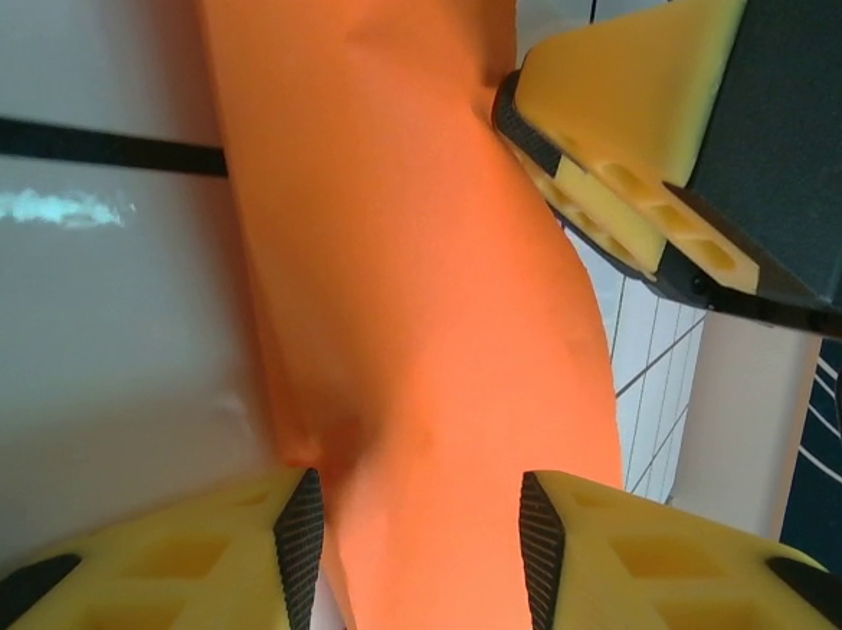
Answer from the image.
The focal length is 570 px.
(1) offset fingertips→the thin bright orange paper sheet seen at 433,335, gripper frame, all three axes
(Unit: centimetres) A rough figure will do.
Solution: right by 0 cm, up by 1 cm and forward by 4 cm
